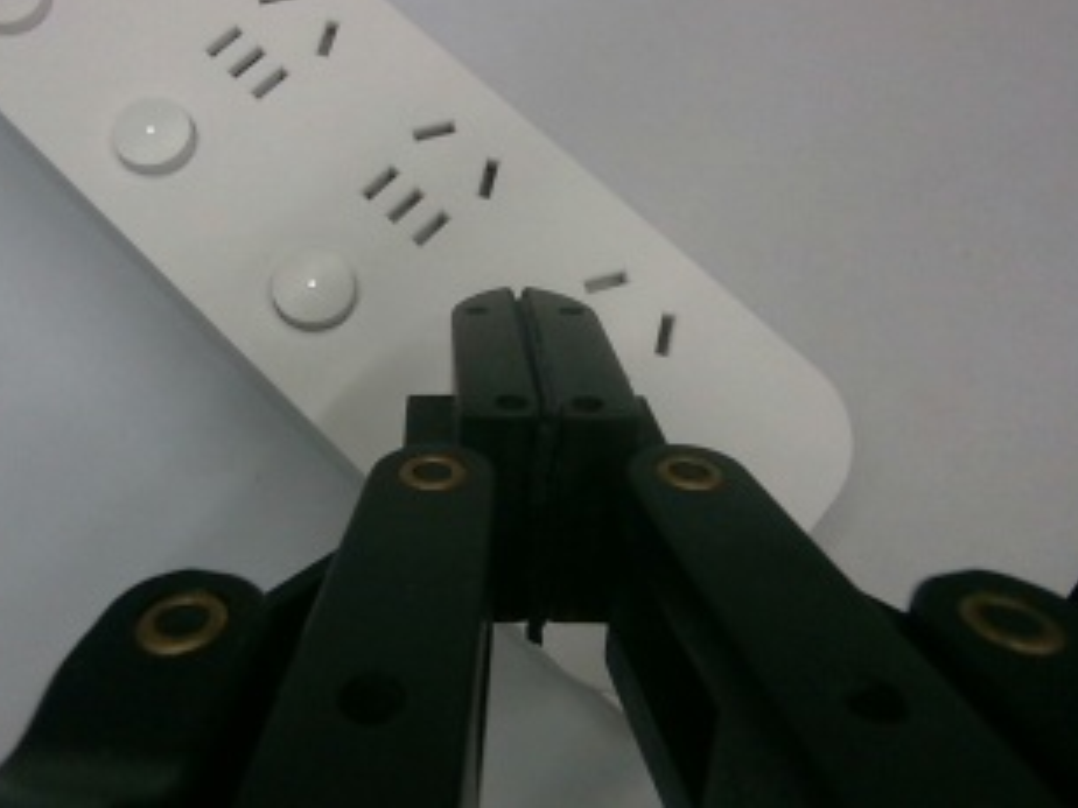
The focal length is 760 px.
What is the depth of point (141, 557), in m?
0.15
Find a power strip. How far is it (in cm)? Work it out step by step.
Position in the image: (323, 180)
Endpoints: (251, 357), (483, 85)
Span in the image = √((483 − 251)² + (357 − 85)²) = 358 px
True span ≈ 6.7 cm
Distance from the camera = focal length × true span / span in the image = 760 × 6.7 / 358 = 14.2 cm
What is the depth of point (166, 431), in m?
0.16
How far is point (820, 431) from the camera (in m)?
0.13
